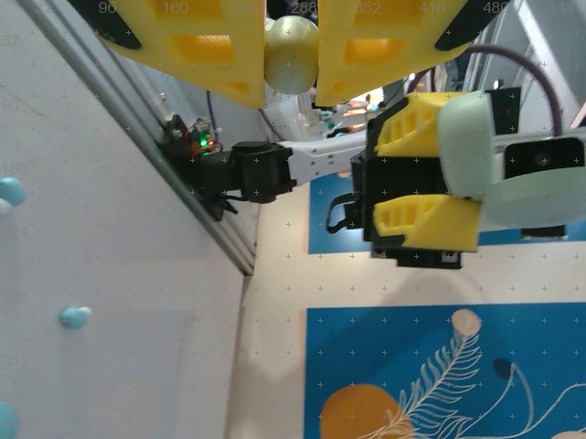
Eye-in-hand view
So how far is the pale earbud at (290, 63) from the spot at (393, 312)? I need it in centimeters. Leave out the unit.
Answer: 69.0
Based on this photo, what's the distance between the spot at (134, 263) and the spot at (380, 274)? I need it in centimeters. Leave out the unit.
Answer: 50.6
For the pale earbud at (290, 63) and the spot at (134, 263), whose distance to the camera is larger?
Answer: spot at (134, 263)
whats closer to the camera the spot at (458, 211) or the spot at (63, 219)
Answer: spot at (458, 211)
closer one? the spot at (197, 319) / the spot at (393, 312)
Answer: spot at (197, 319)
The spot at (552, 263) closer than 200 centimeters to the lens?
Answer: yes
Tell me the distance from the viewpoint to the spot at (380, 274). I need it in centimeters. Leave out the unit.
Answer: 75.4
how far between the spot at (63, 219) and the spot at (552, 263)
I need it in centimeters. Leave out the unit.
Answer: 81.5
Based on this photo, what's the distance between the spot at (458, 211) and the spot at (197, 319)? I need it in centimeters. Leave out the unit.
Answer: 47.1
